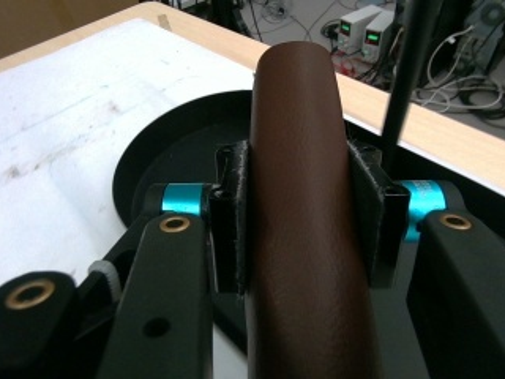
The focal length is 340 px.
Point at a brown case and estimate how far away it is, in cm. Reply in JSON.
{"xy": [305, 196], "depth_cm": 9.0}
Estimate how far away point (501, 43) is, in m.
1.264
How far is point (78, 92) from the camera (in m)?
0.350
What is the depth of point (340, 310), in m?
0.077
